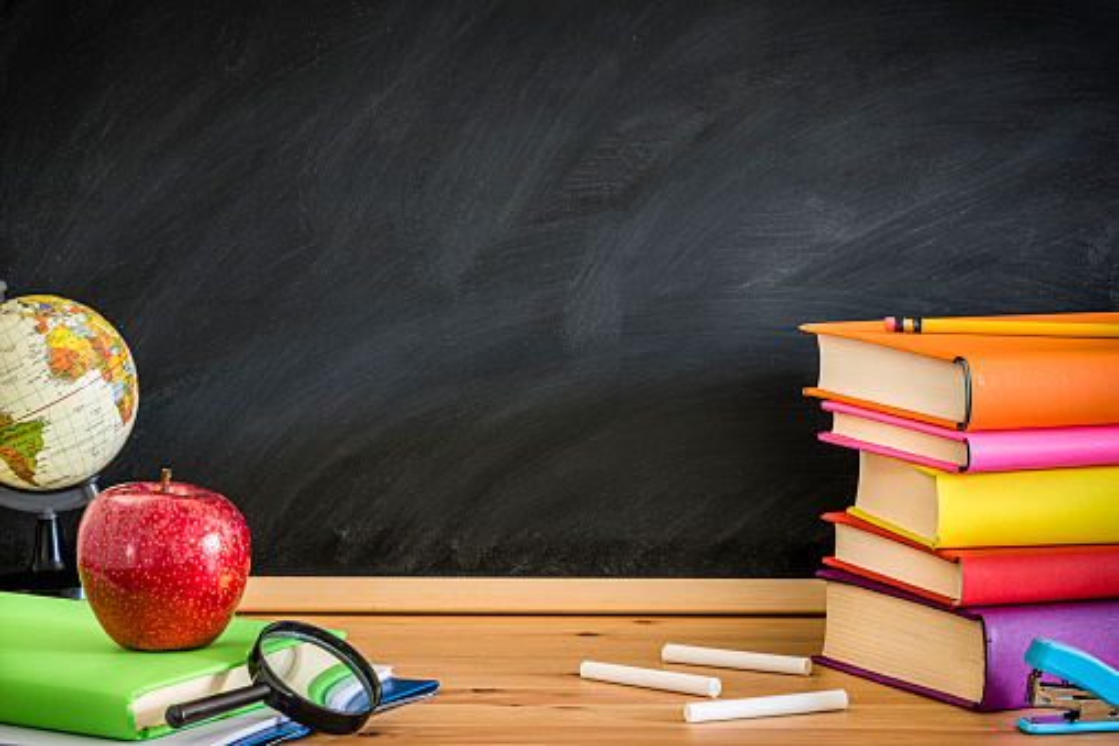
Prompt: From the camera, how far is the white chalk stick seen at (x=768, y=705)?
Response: 91.0 centimetres.

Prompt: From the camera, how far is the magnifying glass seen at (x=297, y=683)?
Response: 85.8 centimetres.

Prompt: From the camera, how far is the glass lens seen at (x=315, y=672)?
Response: 87.3 centimetres.

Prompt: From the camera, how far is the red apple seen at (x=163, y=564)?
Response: 88.0 centimetres.

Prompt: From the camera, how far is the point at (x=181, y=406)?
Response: 117.3 centimetres.

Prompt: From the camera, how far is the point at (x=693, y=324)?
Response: 117.0 centimetres.

